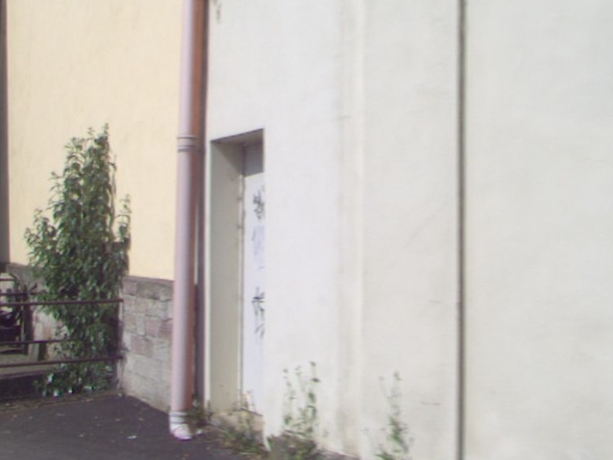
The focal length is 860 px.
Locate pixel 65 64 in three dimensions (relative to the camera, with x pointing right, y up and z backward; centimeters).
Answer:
(-304, 200, -1074)

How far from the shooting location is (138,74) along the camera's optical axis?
27.1ft

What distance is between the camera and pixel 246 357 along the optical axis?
6.62 metres

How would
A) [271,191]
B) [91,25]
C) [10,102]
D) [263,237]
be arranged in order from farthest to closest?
[10,102]
[91,25]
[263,237]
[271,191]

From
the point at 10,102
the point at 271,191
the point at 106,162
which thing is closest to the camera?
the point at 271,191

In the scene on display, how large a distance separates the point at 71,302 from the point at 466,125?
15.3 feet

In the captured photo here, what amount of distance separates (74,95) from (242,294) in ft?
15.4

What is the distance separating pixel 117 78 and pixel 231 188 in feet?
9.06

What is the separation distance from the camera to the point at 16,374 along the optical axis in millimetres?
9224

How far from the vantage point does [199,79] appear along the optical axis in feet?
21.7

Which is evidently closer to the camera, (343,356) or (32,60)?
(343,356)

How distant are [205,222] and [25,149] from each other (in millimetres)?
6918

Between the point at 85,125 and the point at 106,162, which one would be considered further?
the point at 85,125

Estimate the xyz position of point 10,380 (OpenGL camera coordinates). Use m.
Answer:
(-3.17, -1.54, -9.16)

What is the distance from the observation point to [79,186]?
9.18 m

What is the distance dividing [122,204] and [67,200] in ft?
3.11

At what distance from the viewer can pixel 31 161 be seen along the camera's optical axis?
12292 mm

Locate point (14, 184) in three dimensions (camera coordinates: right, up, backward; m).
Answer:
(-4.53, 0.67, -13.23)

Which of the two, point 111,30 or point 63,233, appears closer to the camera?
point 111,30

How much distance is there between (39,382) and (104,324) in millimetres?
1731

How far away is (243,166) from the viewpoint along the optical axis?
265 inches

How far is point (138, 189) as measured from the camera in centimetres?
817

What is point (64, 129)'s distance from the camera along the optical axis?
10618 mm
